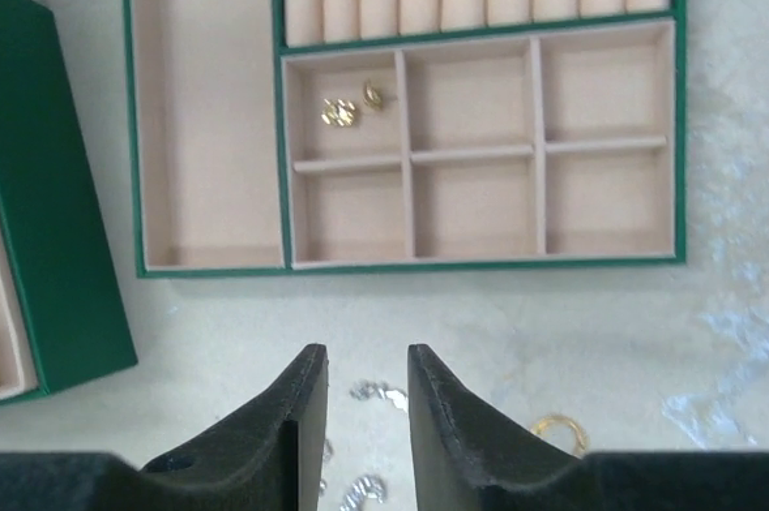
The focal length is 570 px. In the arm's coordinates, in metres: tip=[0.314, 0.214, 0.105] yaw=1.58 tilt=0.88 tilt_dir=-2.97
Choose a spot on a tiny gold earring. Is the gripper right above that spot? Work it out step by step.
Tiny gold earring: at (340, 111)
Going straight down, the gripper lands at: (411, 326)
Offset right in the image ~ -0.027 m
Offset up in the image ~ 0.089 m
Image right, in the arm's axes = (cos(yaw), sin(yaw)) = (cos(1.58), sin(1.58)) = (-0.009, 1.000)
Image up, in the arm's axes = (-sin(yaw), cos(yaw)) = (-1.000, -0.009)
Move = offset right * image right + offset up * image up = -0.027 * (-0.009, 1.000) + 0.089 * (-1.000, -0.009) = (-0.089, -0.028) m
New position = tip + move = (0.314, 0.214) + (-0.089, -0.028) = (0.225, 0.186) m
Distance to move = sqrt((-0.089)**2 + (-0.028)**2) = 0.093 m
Lined up (within 0.02 m)? 0.093 >= 0.02, so no
